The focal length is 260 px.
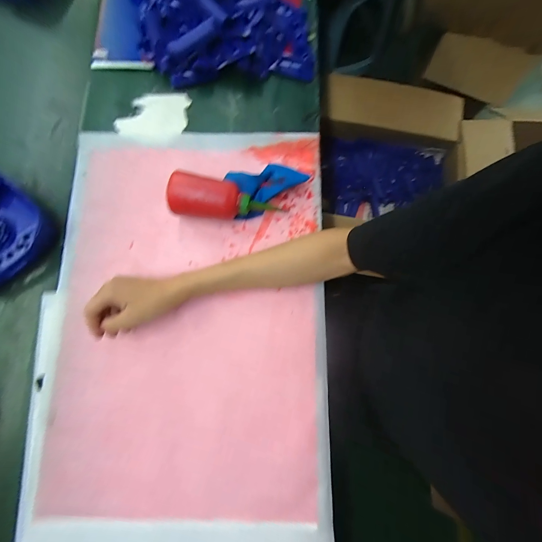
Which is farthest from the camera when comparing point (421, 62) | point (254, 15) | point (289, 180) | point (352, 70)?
point (421, 62)

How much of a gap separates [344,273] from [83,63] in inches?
22.77

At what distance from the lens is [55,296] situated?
38.7 centimetres

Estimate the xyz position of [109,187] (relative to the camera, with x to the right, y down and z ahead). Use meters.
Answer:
(-0.259, -0.134, 0.413)

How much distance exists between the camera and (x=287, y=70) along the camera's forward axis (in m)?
0.445

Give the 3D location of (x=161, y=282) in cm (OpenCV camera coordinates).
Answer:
(-14.6, 1.5, 34.1)

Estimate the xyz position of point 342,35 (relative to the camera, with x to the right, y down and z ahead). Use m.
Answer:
(0.362, -1.191, 1.302)

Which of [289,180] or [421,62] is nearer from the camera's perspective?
[289,180]

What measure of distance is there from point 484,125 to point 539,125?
219 mm

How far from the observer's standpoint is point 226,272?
34.7cm

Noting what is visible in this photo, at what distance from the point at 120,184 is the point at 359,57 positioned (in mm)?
1628

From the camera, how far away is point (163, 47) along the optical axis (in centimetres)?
42.7

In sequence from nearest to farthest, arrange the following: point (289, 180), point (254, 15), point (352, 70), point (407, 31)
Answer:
1. point (289, 180)
2. point (254, 15)
3. point (352, 70)
4. point (407, 31)

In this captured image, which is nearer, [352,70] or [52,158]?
[52,158]

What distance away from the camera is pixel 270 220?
1.345 feet

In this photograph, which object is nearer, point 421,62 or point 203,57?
point 203,57

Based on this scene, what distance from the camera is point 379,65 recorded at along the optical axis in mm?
1475

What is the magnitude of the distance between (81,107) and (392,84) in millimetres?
997

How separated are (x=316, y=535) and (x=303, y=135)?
1.902 feet

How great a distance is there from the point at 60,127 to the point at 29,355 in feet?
1.239

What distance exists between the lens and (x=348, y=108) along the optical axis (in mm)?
944

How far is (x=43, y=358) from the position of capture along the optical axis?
0.376 metres

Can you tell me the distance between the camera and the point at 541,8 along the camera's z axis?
3.505 ft
